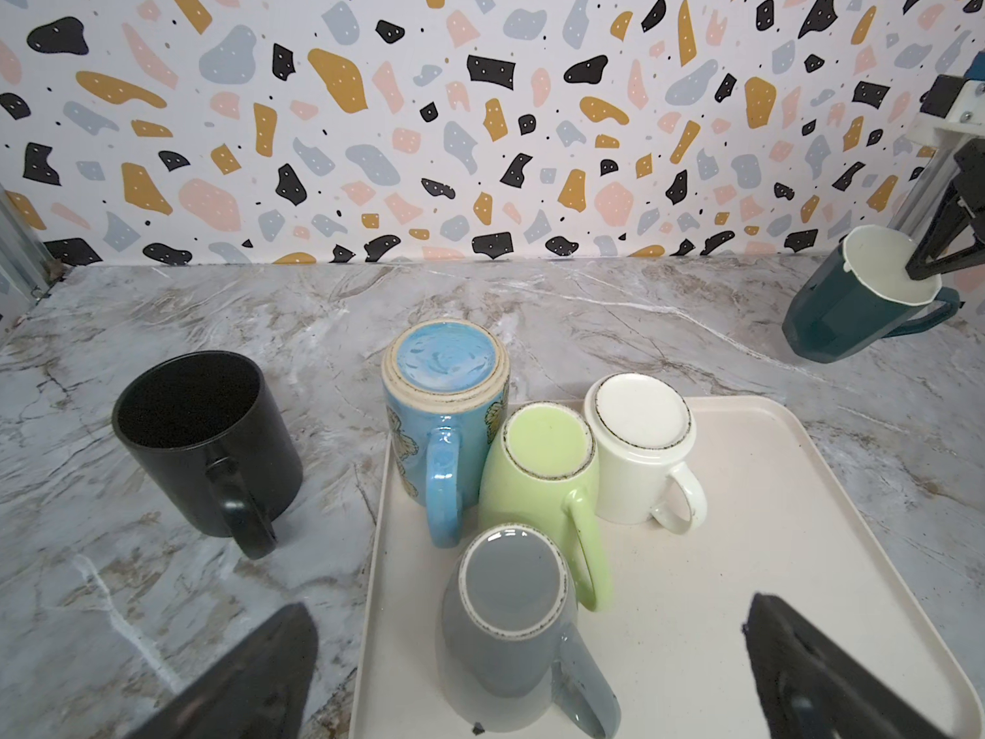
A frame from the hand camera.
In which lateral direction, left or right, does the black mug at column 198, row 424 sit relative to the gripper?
Looks like left.
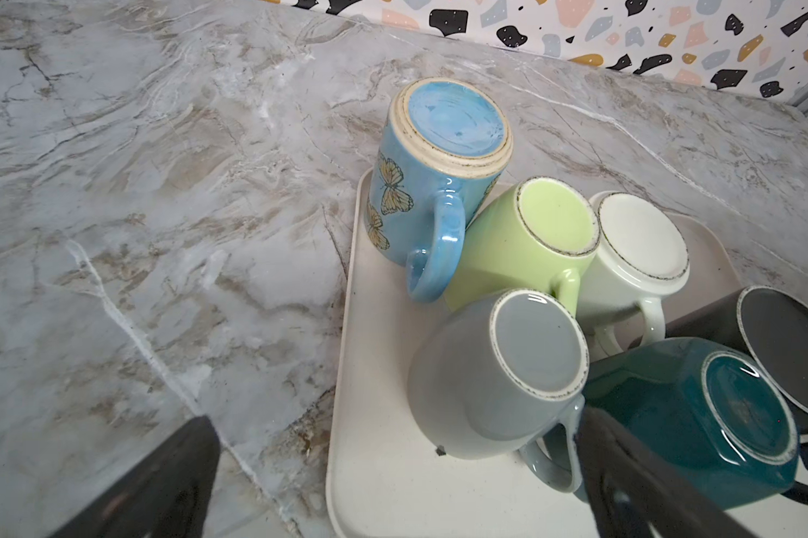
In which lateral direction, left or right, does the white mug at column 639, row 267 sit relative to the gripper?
Looks like right.
